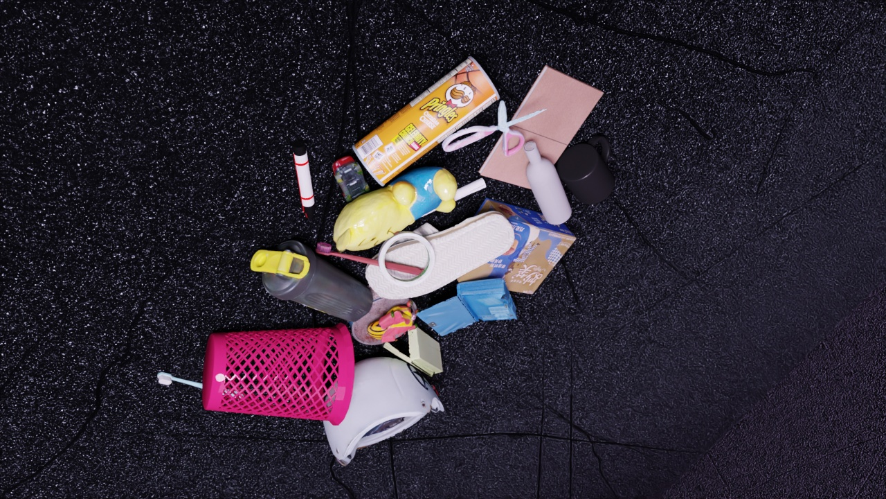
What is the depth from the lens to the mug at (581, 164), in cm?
115.6
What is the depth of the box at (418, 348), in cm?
128.5
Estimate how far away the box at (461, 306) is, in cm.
125.5
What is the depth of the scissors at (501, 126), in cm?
99.7
